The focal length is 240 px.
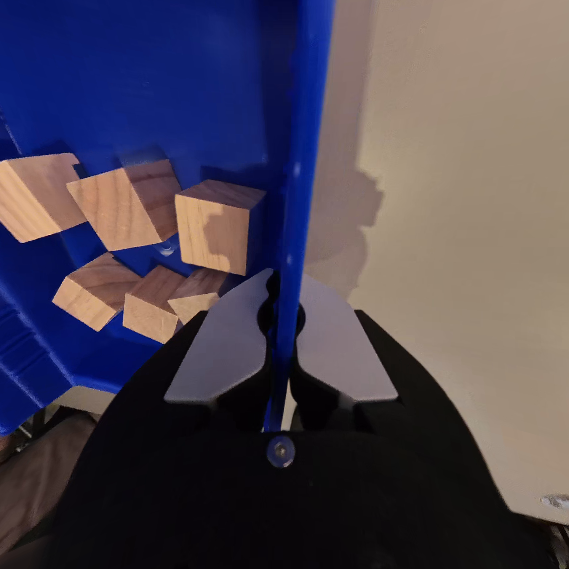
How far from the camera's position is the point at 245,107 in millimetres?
123

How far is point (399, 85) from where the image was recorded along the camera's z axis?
0.358ft

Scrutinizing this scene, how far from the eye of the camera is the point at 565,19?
9.1 cm

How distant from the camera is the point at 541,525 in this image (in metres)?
1.17

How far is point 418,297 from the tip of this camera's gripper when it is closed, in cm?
10.1

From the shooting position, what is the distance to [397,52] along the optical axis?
0.341ft

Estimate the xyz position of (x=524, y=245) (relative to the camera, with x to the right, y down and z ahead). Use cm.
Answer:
(14.0, -2.3, 13.9)

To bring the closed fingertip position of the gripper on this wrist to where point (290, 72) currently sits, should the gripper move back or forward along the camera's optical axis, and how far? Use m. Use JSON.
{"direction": "back", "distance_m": 0.033}

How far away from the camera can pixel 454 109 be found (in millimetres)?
111

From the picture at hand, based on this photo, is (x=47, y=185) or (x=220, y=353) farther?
(x=47, y=185)

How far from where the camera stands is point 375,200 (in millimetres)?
139

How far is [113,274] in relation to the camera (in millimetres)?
184

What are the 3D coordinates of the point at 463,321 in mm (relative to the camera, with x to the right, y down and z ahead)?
(131, 27, 175)

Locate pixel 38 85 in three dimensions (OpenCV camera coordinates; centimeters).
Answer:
(-13.8, -11.1, 13.3)

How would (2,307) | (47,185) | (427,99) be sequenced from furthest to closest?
1. (2,307)
2. (47,185)
3. (427,99)

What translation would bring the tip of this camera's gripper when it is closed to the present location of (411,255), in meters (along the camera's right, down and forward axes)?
(0.083, -0.012, 0.009)

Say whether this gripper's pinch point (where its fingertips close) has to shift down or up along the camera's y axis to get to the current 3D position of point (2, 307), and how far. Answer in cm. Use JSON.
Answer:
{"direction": "down", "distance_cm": 2.2}

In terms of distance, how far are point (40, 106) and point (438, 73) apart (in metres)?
0.21

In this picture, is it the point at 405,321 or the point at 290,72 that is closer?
the point at 290,72

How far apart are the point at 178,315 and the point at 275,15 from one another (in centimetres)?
16.4

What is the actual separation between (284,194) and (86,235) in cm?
16.1

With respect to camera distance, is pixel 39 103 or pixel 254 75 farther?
pixel 39 103

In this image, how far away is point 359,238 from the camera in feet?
0.50

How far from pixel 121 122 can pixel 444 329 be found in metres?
0.25

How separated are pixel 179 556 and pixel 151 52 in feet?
0.60

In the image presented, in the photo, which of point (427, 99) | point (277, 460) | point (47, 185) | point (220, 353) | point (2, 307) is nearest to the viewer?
point (277, 460)

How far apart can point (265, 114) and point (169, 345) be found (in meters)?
0.12
